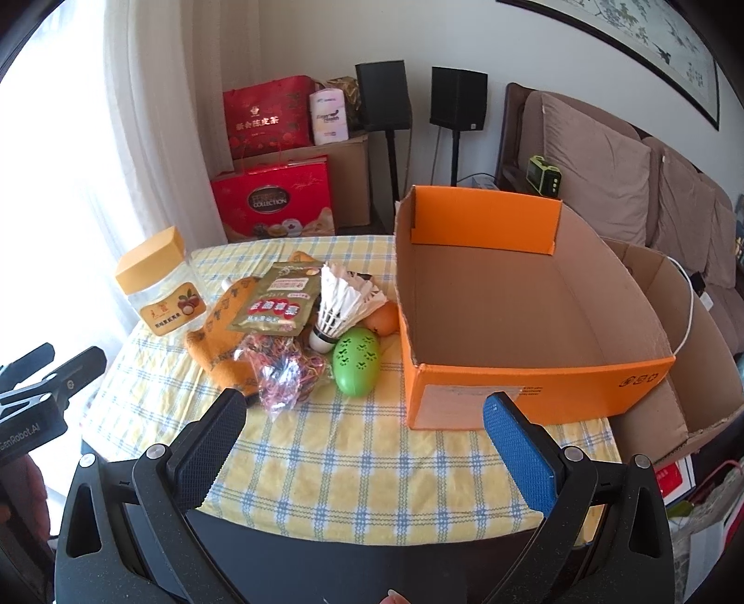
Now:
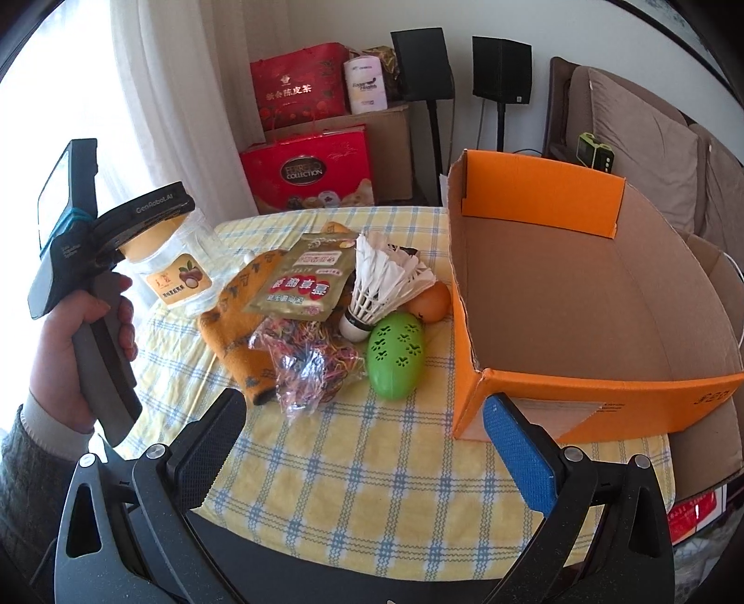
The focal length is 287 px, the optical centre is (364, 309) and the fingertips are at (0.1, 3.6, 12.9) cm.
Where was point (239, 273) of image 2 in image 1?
[221, 298]
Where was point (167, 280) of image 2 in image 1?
[164, 309]
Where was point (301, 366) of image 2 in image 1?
[279, 374]
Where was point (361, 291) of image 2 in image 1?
[326, 311]
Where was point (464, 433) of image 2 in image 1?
[416, 421]
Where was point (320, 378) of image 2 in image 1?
[296, 382]
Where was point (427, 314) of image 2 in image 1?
[381, 328]
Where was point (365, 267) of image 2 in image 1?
[329, 291]
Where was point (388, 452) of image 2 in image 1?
[355, 440]
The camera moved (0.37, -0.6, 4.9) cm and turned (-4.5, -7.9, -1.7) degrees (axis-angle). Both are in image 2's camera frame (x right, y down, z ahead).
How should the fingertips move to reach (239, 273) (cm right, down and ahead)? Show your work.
In image 1: (221, 298)
Lens distortion: too large to triangulate
Depth ≈ 27.6 cm
Right of the camera ≈ -13.0 cm
Down from the camera ≈ -3.7 cm
From the fingertips = (right, down, depth) - fingertips = (-13.0, -3.7, 27.6) - (0.1, 3.6, 12.9) = (-13.1, -7.3, 14.7) cm
Would the fingertips close on that exact spot? no
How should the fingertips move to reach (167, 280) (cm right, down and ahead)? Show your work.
In image 1: (164, 309)
Lens distortion: too large to triangulate
Depth ≈ 25.0 cm
Right of the camera ≈ -20.8 cm
Down from the camera ≈ -3.0 cm
From the fingertips = (right, down, depth) - fingertips = (-20.8, -3.0, 25.0) - (0.1, 3.6, 12.9) = (-20.9, -6.6, 12.1) cm
Would the fingertips close on that exact spot? no
